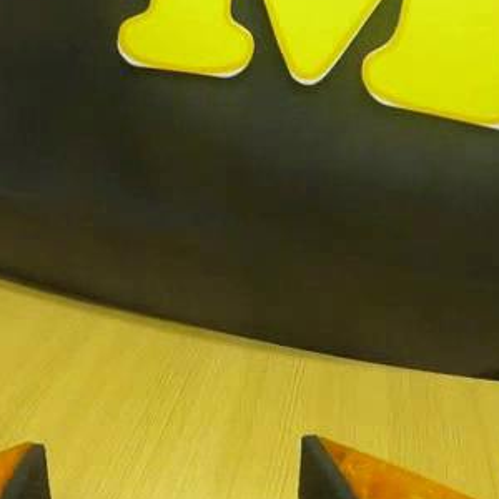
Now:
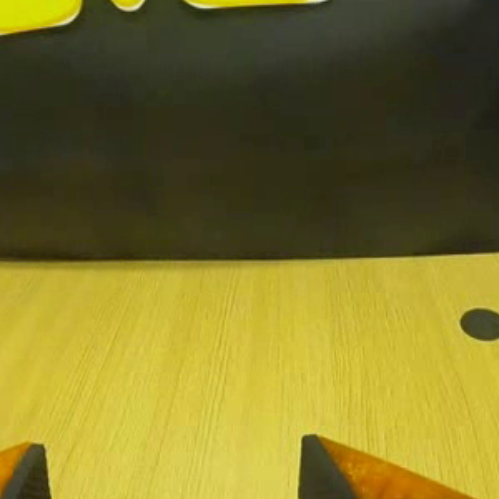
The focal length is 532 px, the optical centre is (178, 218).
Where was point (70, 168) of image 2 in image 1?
[169, 224]
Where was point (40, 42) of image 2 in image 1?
[185, 85]
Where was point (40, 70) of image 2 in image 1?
[169, 111]
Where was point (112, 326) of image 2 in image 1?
[168, 399]
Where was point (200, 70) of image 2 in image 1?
[353, 161]
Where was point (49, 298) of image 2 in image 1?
[100, 350]
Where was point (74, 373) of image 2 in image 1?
[123, 446]
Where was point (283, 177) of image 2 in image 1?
[389, 283]
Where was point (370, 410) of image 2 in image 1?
out of view
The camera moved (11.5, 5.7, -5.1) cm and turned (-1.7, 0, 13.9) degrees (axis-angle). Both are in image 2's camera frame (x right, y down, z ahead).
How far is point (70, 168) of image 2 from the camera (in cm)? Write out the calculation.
Same point in image 1: (169, 224)
Lens distortion: too large to triangulate
Depth by eye ~ 59.8 cm
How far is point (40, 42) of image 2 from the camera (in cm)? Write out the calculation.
Same point in image 1: (185, 85)
Lens distortion: too large to triangulate
Depth by eye ~ 51.0 cm
